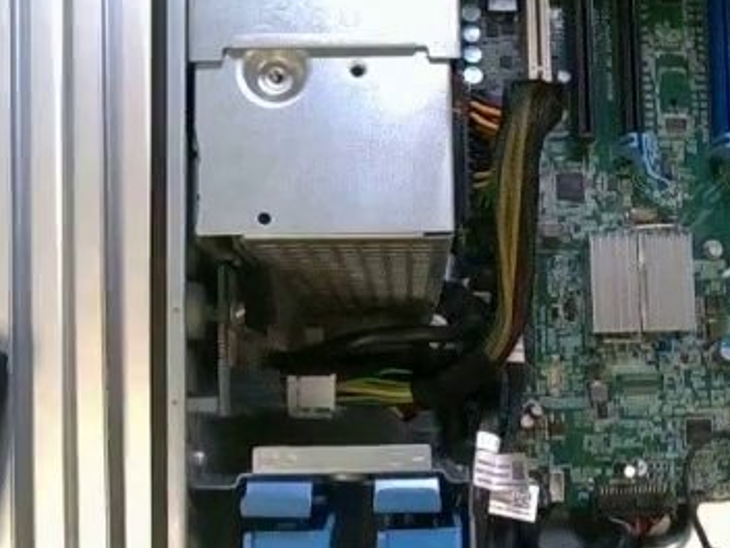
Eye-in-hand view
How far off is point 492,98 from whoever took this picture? 32.0cm.
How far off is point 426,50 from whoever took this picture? 20.5cm.
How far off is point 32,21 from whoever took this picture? 39.4cm.
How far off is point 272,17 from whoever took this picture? 20.7cm.
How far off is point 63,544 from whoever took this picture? 35.4cm.
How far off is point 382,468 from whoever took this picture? 19.7cm.
